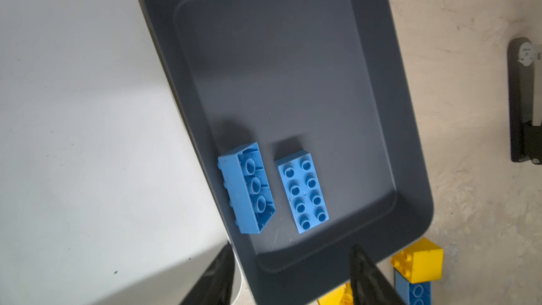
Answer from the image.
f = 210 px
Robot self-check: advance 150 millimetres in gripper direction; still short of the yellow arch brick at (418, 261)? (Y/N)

N

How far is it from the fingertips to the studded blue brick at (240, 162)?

~93 millimetres

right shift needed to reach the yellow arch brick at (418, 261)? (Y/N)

Y

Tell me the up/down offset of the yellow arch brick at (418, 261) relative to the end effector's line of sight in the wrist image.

124 millimetres down

